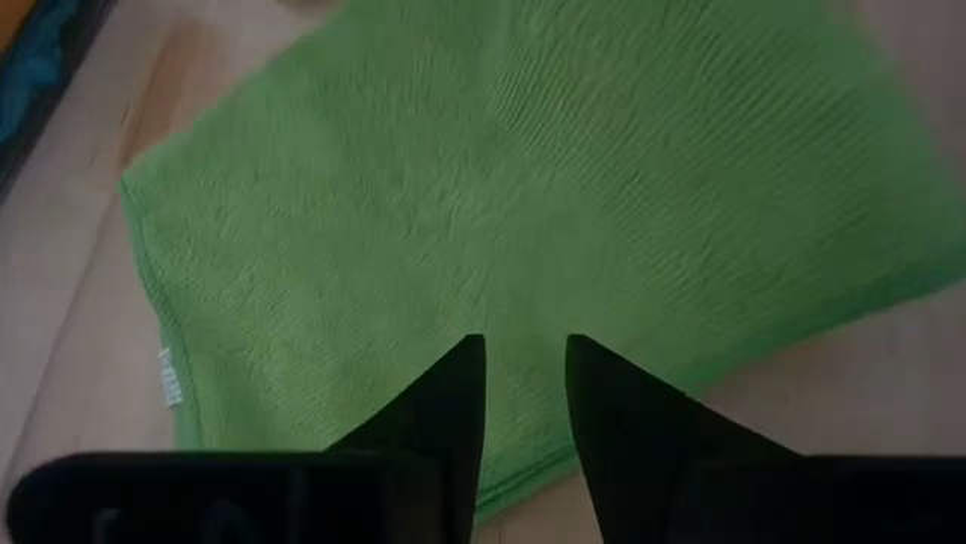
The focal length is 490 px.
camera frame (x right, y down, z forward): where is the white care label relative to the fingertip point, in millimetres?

(-127, 18, 69)

